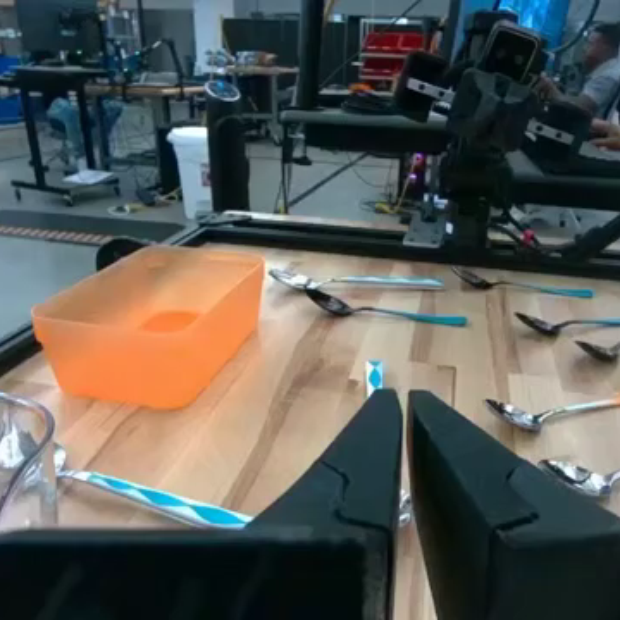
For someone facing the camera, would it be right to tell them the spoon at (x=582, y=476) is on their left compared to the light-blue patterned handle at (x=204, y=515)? yes
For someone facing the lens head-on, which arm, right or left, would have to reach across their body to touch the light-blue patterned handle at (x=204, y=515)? left
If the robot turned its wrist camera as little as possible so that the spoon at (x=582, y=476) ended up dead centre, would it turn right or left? right
